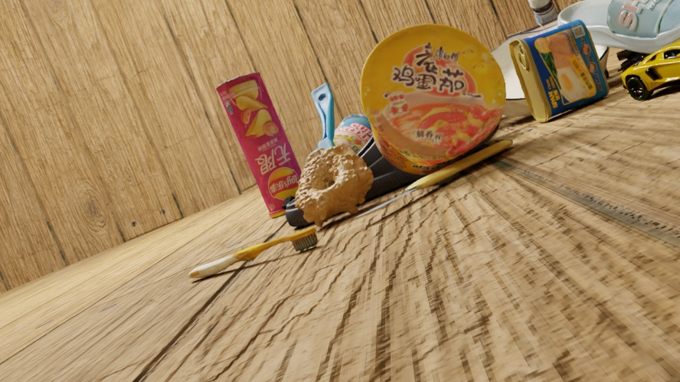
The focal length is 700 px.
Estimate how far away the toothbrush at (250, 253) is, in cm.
63.0
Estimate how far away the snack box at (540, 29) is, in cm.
110.6
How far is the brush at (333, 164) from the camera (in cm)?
77.0
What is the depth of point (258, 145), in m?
1.01
